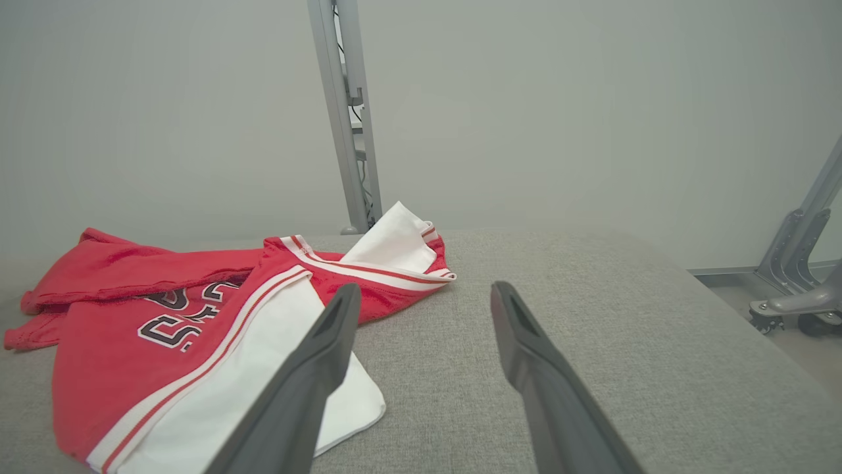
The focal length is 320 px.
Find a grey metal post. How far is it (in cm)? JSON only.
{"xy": [345, 119], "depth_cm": 58.5}
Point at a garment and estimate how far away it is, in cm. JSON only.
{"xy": [165, 329], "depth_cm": 22.8}
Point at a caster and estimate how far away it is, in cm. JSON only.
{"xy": [767, 323], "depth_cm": 65.5}
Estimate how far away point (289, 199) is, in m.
0.652
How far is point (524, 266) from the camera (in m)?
0.314
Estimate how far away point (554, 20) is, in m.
0.509
